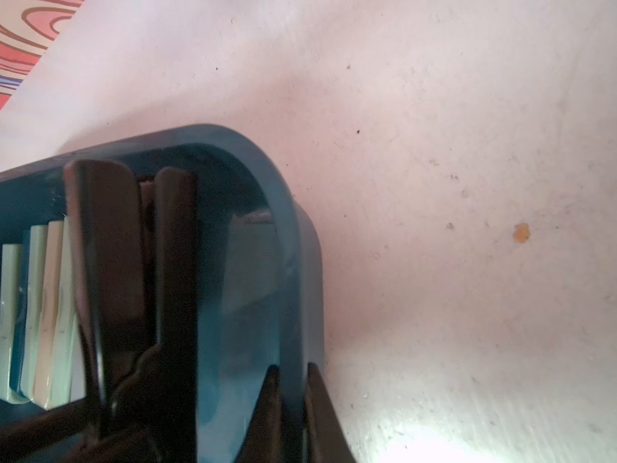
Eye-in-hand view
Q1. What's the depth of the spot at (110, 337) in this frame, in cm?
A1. Looks like 9.1 centimetres.

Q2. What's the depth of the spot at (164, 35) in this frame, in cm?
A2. Looks like 21.7 centimetres.

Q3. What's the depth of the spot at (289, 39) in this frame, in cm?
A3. Looks like 16.8 centimetres.

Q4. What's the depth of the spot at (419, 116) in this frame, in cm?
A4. Looks like 13.5 centimetres.

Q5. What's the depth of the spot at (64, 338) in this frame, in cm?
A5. Looks like 18.7 centimetres.

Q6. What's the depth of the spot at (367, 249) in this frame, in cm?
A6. Looks like 14.0 centimetres.

